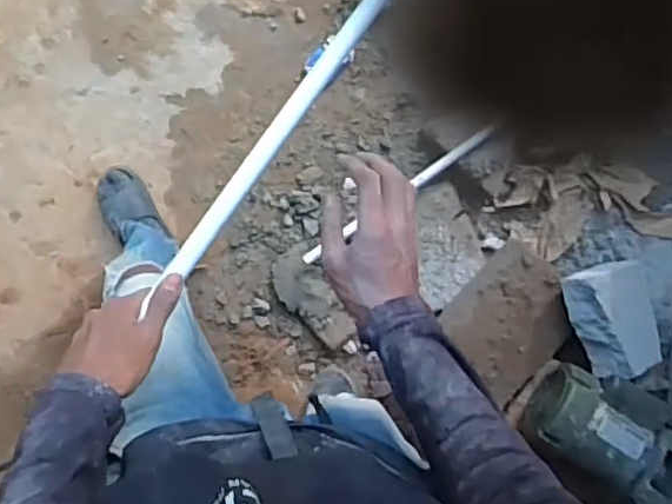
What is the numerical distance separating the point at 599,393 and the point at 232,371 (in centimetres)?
70.7

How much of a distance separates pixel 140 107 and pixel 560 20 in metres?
0.881

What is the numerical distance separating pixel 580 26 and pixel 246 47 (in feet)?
2.235

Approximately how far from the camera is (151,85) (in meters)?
1.433

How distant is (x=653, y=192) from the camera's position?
4.950 feet

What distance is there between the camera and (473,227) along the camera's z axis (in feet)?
4.858

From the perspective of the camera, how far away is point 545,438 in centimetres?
132.6

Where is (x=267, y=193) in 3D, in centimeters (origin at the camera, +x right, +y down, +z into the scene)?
(-14.7, -12.6, 146.8)

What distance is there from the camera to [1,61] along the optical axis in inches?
54.02

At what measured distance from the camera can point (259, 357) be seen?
1512mm

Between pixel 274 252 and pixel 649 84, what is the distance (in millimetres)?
884

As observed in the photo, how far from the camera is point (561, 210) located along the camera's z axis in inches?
60.26

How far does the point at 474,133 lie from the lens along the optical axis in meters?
1.426

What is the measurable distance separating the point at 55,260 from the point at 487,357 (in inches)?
34.94

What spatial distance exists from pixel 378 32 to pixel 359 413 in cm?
97.5

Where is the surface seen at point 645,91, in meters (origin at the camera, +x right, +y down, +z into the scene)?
(0.636, -0.340, 1.511)

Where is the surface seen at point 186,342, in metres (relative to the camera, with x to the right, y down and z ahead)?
(-0.176, 0.102, 0.818)

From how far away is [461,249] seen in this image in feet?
4.843
